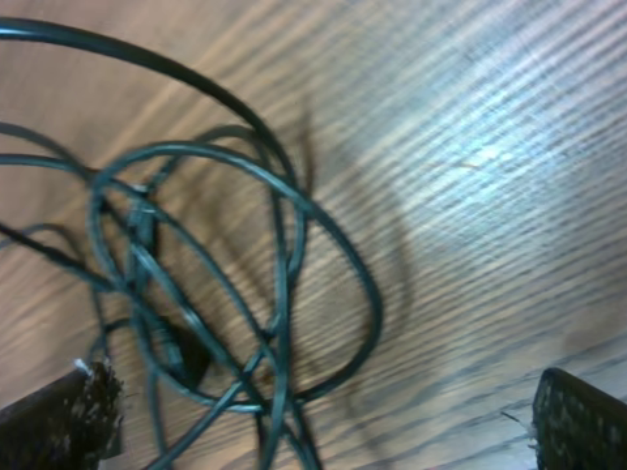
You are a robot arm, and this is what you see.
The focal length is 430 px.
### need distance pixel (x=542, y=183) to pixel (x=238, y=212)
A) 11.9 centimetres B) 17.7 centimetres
A

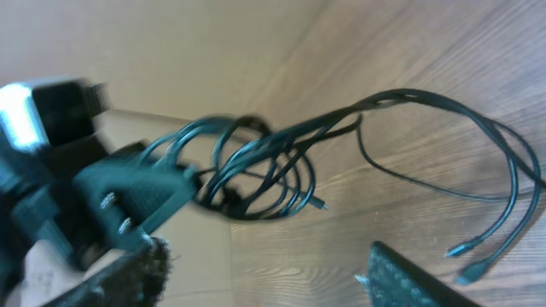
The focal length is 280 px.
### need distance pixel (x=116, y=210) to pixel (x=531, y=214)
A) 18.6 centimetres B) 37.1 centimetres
B

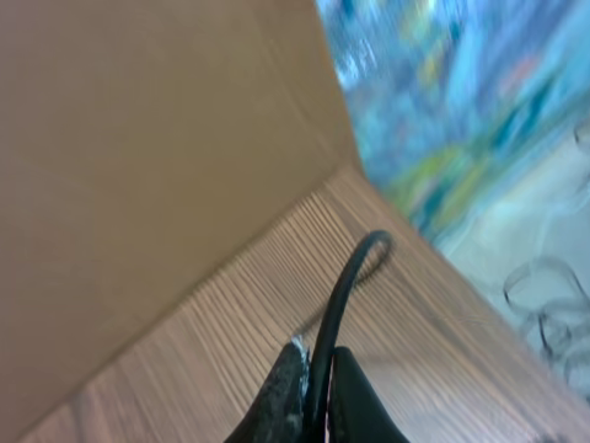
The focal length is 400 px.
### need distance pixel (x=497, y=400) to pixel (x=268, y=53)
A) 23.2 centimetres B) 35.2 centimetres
B

